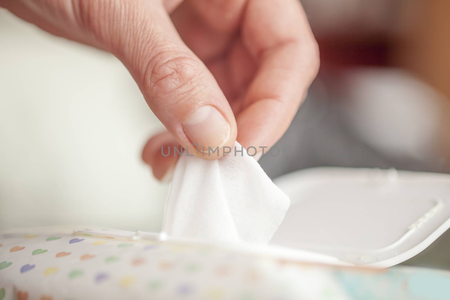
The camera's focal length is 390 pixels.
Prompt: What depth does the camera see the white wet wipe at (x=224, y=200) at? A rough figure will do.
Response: 148 millimeters

